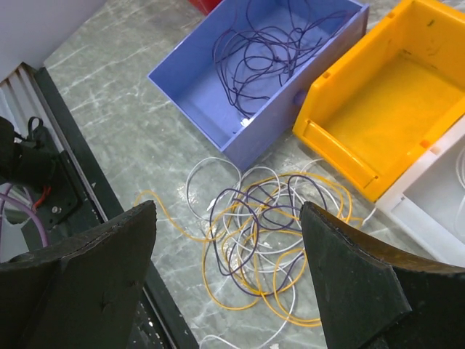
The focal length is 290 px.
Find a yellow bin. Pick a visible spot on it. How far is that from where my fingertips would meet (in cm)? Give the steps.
Where the fingertips would meet: at (227, 208), depth ≈ 14.9 cm
Yellow bin: at (386, 101), depth ≈ 33.9 cm
Forward = object depth − fingertip depth = 33.9 − 14.9 = 19.0 cm
Right of the fingertips ≈ 18.3 cm
Down from the fingertips ≈ -10.4 cm
Straight-line distance = √(forward² + right² + down²) = √(19.0² + 18.3² + (-10.4)²) = 28.4 cm
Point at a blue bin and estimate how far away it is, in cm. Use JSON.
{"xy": [186, 76], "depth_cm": 42.4}
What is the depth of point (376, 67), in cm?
33.8
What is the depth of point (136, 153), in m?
0.440
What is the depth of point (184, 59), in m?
0.403
